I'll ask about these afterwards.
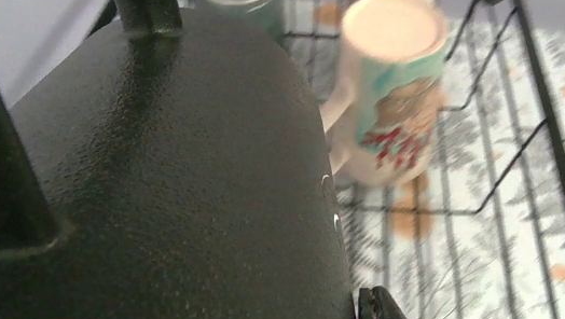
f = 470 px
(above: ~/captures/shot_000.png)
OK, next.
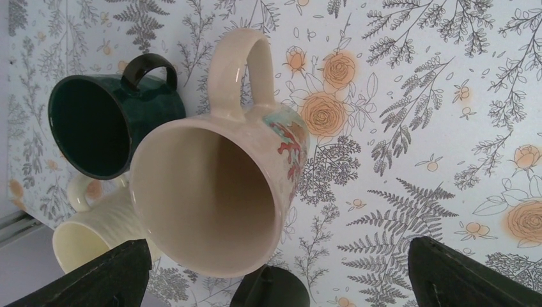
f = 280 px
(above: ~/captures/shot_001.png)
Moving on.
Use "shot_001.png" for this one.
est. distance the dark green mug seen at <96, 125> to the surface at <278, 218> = 22 cm
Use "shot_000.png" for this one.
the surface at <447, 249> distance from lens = 39 cm
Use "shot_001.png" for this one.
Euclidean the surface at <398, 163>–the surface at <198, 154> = 17 cm
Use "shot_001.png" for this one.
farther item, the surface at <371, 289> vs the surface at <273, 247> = the surface at <371, 289>
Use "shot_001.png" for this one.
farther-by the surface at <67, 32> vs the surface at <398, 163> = 6 cm
